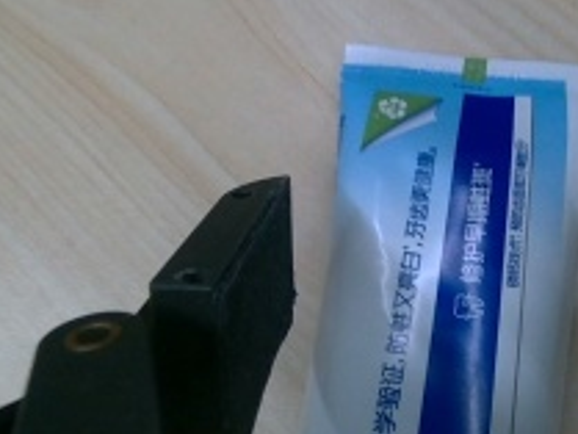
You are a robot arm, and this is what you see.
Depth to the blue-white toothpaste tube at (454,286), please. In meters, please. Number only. 0.104
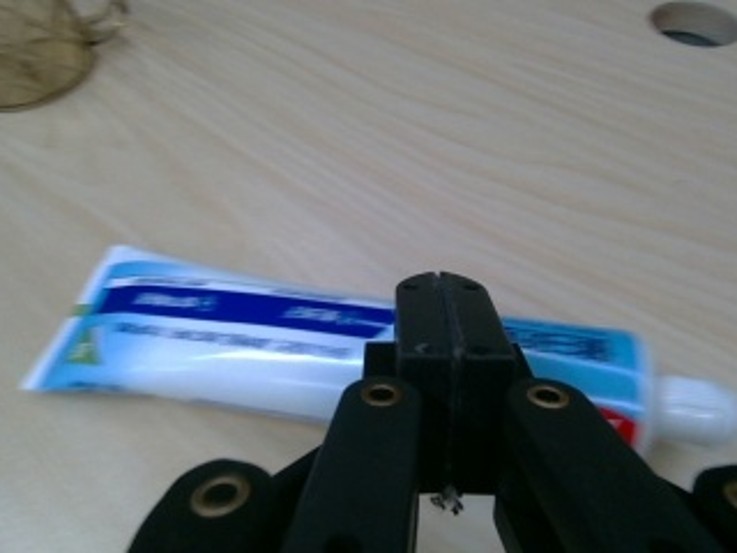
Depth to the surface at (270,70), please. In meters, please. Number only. 0.272
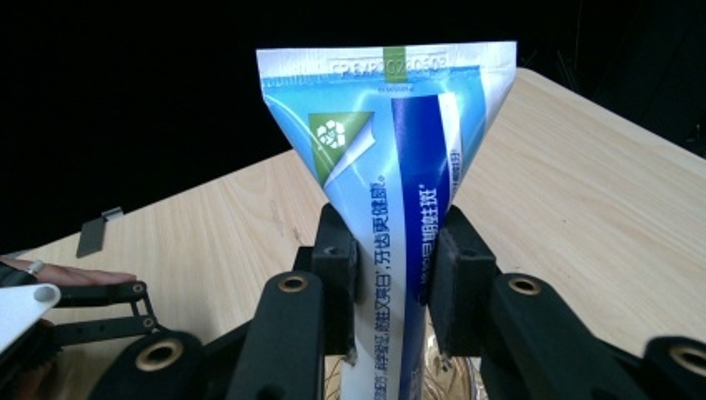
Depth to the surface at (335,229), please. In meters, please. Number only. 0.085
